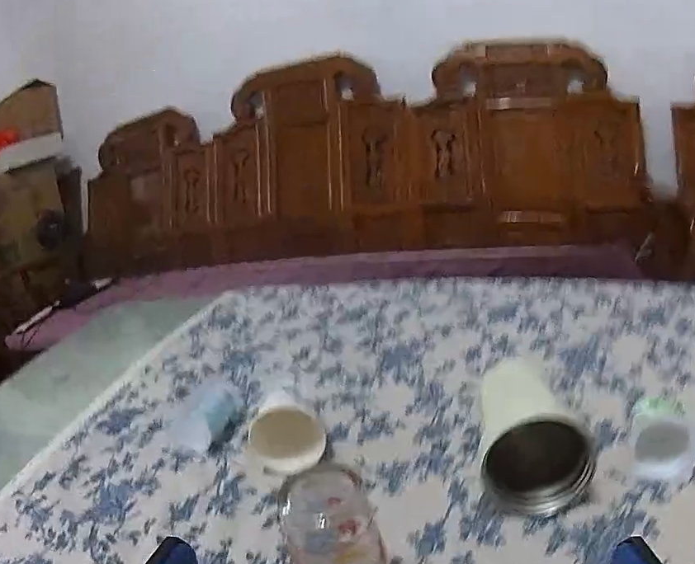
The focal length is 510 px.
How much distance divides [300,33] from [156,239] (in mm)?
960

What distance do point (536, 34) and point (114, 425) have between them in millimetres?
1507

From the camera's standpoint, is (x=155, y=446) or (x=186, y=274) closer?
(x=155, y=446)

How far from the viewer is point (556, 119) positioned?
4.519 feet

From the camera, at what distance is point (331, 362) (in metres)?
0.663

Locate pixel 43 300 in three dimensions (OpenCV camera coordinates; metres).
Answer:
(-1.251, 0.004, 1.834)

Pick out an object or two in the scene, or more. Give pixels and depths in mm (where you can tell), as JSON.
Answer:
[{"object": "clear plastic cup", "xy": [209, 414]}, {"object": "small white cup", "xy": [660, 437], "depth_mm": 347}, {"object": "white paper cup", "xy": [287, 433], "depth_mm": 456}]

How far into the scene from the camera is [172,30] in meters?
1.778

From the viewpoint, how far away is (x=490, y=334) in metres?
0.676

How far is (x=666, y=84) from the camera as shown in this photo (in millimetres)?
1258

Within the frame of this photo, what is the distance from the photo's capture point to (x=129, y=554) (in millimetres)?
374

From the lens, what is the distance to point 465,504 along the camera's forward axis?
1.236ft

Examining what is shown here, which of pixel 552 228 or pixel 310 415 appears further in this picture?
pixel 552 228

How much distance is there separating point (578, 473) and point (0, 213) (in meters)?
2.229

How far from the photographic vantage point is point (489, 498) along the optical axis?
37.6 cm

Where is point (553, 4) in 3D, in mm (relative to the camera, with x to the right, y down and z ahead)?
(585, -904, 1322)

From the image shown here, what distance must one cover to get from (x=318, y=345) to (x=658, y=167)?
124.8 cm

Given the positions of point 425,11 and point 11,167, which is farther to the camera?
point 11,167
